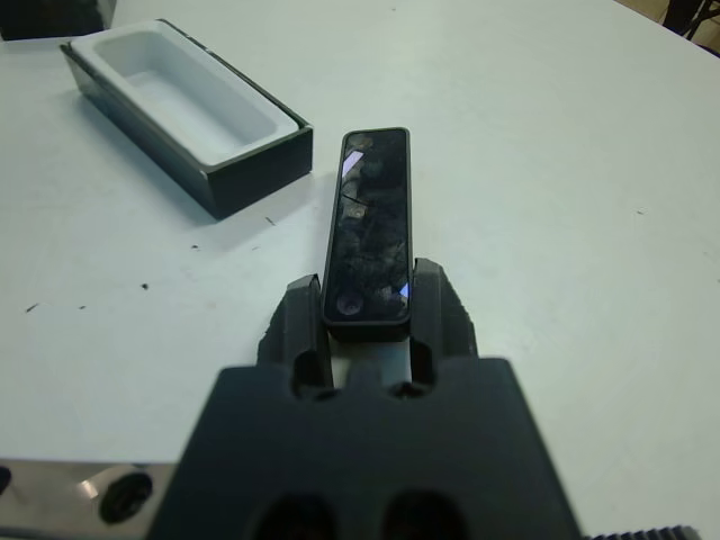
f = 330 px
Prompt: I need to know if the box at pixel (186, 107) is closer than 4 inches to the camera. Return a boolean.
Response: false

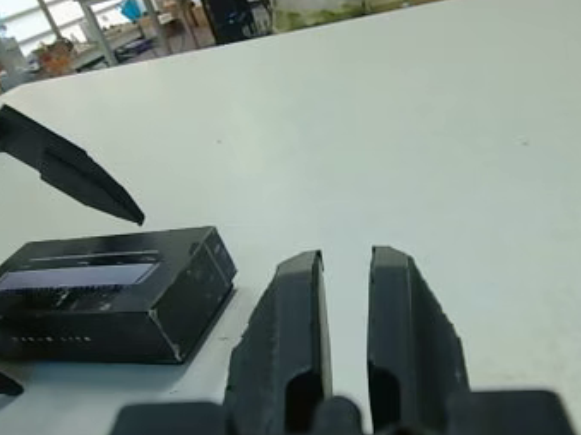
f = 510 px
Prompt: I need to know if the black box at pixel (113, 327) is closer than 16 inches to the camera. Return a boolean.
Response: true

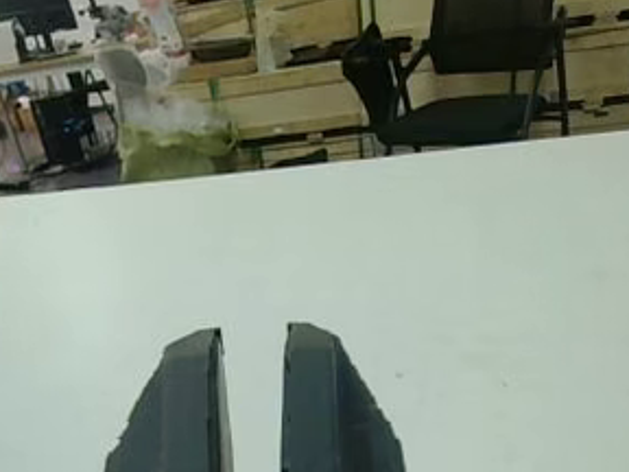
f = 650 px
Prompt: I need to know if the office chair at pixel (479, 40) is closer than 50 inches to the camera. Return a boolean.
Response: false

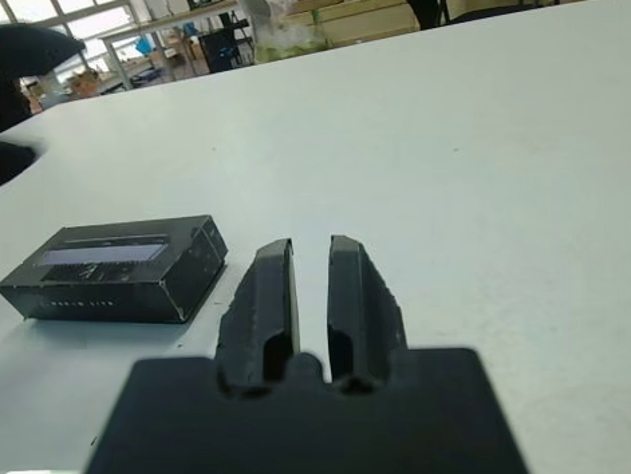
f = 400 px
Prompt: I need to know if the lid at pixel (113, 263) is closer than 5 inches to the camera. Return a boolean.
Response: false

